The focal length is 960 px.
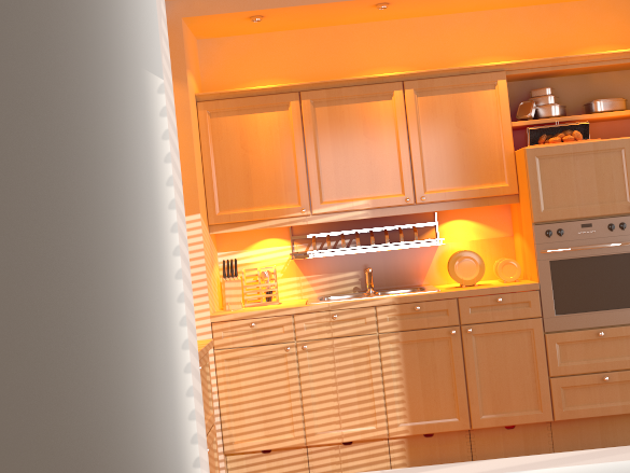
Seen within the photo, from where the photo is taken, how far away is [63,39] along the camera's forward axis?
1.68 metres

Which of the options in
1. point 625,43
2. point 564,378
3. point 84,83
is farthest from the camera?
point 625,43

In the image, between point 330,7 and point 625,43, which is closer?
point 330,7

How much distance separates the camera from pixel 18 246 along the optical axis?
5.52ft

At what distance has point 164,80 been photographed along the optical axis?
1.68 meters

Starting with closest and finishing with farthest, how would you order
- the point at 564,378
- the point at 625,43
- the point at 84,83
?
the point at 84,83, the point at 564,378, the point at 625,43

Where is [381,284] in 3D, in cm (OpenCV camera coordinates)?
(41, 29, 581)

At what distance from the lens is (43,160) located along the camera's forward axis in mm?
1680

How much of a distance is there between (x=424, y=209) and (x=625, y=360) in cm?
137

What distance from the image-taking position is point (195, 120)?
213 inches

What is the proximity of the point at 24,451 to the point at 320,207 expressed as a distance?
3.88 metres

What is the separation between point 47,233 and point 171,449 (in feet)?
1.43

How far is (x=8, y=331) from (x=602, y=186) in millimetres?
4123

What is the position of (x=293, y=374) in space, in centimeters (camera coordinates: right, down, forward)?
(-12, 75, 522)

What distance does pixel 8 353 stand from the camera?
1682 mm

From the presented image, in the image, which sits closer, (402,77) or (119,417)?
(119,417)

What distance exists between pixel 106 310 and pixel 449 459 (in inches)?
155

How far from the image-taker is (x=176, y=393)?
168 centimetres

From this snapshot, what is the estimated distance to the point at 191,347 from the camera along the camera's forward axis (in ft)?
5.58

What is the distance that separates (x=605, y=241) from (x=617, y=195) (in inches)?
10.3

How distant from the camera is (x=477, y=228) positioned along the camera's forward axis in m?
5.80

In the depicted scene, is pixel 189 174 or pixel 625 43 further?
pixel 625 43

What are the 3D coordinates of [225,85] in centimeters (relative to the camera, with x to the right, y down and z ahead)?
(-55, -92, 582)
